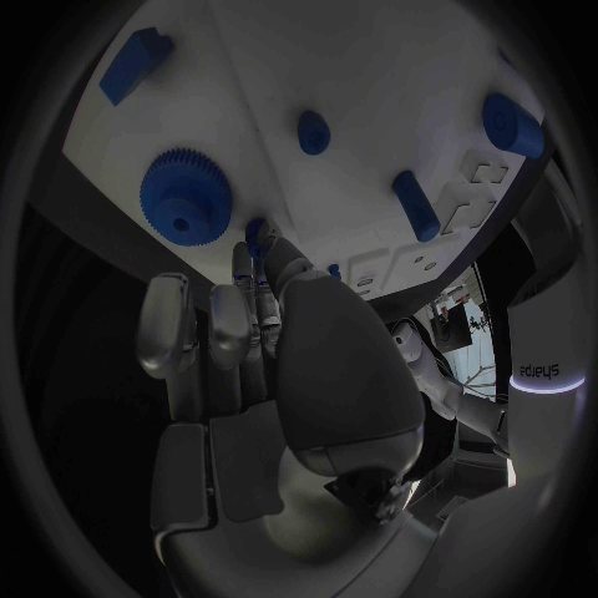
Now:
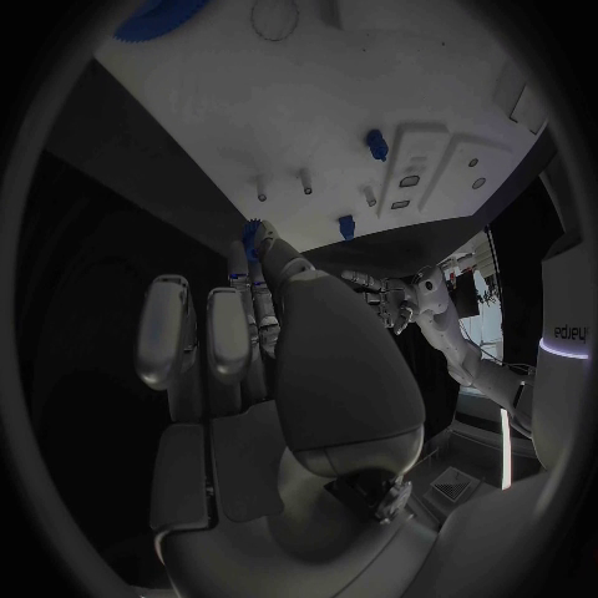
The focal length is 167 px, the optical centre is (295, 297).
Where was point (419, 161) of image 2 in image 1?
[369, 271]
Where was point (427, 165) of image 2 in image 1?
[378, 270]
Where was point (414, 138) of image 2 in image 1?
[361, 264]
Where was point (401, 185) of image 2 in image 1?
[359, 284]
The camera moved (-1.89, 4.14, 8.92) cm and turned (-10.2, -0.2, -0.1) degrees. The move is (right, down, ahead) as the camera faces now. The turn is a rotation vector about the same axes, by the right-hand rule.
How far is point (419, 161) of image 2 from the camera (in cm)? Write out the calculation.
Same point in image 1: (369, 271)
Lens distortion: too large to triangulate
Depth ≈ 11.6 cm
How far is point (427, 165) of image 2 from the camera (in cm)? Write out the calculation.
Same point in image 1: (378, 270)
Lens distortion: too large to triangulate
Depth ≈ 11.9 cm
